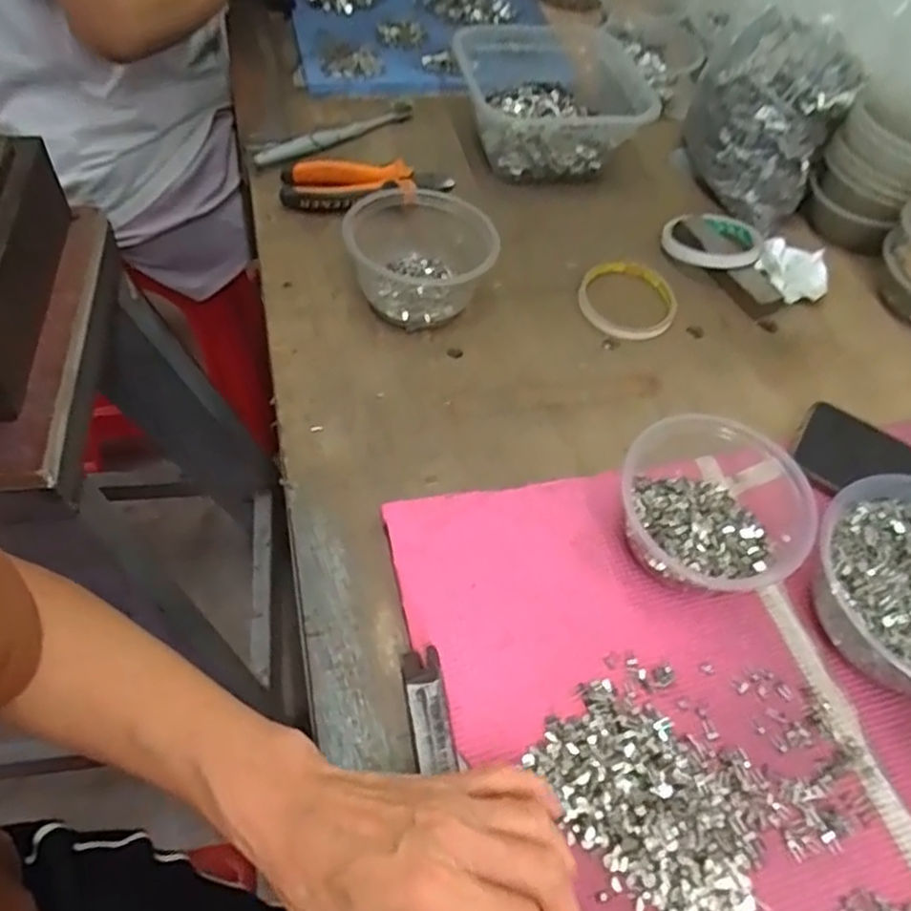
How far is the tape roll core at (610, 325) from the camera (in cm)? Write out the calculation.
Endpoints: (577, 299), (676, 300)
Physical size ≈ 8.4 cm
Apparent size = √((676 − 577)² + (300 − 299)²) = 99 px
Focal length ≈ 710 px
Distance = focal length × physical size ÷ apparent size = 710 × 8.4 ÷ 99 = 60.2 cm
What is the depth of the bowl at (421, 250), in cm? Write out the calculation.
Endpoints: (345, 246), (500, 246)
Physical size ≈ 12.2 cm
Apparent size = 500 − 345 = 155 px
Distance = focal length × physical size ÷ apparent size = 710 × 12.2 ÷ 155 = 55.9 cm
